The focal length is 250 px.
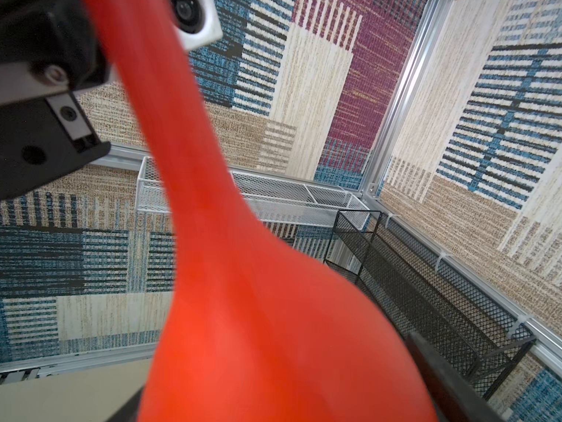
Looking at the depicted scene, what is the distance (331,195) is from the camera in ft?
1.930

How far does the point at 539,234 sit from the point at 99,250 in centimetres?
73.4

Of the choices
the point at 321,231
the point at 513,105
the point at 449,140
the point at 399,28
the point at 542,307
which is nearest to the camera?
the point at 542,307

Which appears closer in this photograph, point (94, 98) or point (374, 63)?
point (94, 98)

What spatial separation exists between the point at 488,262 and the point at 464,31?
15.85 inches

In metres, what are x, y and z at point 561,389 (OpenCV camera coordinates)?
(0.375, 0.223, 0.295)

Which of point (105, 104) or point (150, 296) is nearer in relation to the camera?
point (105, 104)

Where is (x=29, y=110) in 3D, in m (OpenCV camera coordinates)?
(-0.093, -0.035, 0.102)

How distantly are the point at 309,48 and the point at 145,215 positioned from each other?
42.7 cm

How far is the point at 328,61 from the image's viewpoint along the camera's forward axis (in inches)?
18.74

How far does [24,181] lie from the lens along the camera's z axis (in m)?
0.105

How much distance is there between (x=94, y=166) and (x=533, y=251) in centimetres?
69.2

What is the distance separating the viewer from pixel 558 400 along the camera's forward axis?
29.9 centimetres

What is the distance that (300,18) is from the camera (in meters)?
0.429

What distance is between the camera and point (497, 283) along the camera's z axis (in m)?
0.367

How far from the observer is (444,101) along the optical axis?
0.464m

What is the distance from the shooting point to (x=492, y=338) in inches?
13.09

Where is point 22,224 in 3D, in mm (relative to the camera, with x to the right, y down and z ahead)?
(-416, 21, 450)

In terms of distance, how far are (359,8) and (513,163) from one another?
1.211ft

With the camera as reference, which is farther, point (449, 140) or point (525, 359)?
point (449, 140)

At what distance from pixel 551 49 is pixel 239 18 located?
1.521 ft

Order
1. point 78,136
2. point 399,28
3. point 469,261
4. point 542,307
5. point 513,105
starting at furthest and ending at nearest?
point 399,28, point 469,261, point 513,105, point 542,307, point 78,136

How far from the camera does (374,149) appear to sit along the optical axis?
1.963ft
